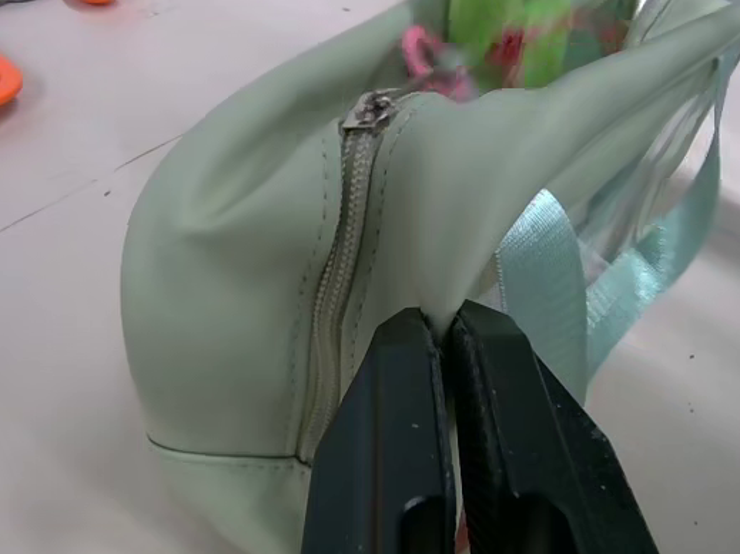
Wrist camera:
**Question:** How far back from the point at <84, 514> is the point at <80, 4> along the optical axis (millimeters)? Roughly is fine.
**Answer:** Around 248 mm

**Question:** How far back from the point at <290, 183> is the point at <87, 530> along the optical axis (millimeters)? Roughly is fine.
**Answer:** Around 79 mm

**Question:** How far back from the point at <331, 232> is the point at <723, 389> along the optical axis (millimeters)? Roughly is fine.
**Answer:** Around 157 mm

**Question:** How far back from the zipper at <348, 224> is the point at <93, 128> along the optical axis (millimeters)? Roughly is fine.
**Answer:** Around 228 mm

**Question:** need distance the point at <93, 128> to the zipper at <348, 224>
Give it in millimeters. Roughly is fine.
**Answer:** Around 289 mm

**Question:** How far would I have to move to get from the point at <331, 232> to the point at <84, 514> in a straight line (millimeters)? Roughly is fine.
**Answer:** Around 151 mm

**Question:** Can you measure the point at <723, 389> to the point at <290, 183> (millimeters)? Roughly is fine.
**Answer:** Around 259 mm

